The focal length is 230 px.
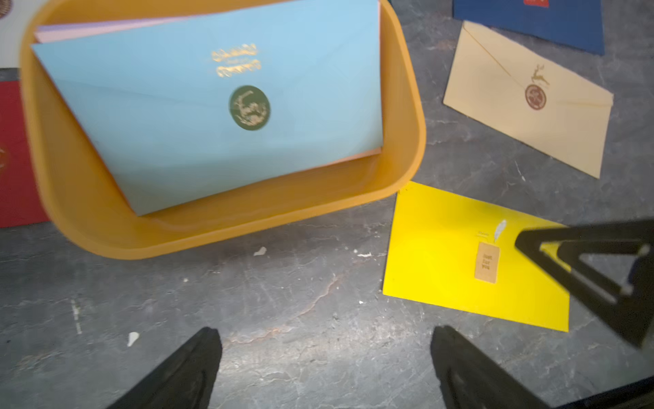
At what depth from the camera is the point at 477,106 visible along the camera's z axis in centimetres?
25.8

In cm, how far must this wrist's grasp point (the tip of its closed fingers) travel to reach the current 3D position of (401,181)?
11.0

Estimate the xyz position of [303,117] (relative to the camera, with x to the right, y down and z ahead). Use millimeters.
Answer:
(-17, -68, 186)

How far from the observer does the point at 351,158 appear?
0.214 metres

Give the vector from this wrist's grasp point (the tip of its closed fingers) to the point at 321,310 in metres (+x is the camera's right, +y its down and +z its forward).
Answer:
(-0.003, 0.039, 0.115)

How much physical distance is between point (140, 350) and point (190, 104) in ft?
0.607

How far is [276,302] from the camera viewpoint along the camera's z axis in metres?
0.204

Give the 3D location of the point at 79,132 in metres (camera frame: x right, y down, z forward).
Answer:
(-0.164, -0.046, 0.152)

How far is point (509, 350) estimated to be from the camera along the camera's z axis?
0.784 feet

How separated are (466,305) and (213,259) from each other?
0.250 metres

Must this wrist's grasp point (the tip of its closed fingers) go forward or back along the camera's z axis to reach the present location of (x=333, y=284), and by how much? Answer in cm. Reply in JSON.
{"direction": "forward", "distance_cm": 11.9}

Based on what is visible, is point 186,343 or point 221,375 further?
point 221,375

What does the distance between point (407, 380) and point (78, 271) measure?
0.977 ft

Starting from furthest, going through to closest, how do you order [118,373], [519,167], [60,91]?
[519,167], [118,373], [60,91]

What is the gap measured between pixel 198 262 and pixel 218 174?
74 millimetres

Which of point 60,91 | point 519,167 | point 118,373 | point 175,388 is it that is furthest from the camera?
point 519,167

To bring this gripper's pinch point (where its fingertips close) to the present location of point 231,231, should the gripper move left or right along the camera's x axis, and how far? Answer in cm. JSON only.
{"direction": "left", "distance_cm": 5.8}

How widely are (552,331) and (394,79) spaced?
0.303m

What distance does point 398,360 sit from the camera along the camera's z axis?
0.219 m

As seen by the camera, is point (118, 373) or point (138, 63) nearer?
point (138, 63)

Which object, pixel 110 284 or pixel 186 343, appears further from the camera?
pixel 110 284

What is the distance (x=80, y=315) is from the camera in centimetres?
17.9

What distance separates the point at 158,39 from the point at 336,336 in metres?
0.249

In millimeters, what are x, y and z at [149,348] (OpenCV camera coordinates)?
(-142, 108, 185)

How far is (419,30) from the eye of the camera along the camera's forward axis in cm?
25.4

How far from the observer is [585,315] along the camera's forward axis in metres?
0.258

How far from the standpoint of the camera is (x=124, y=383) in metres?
0.180
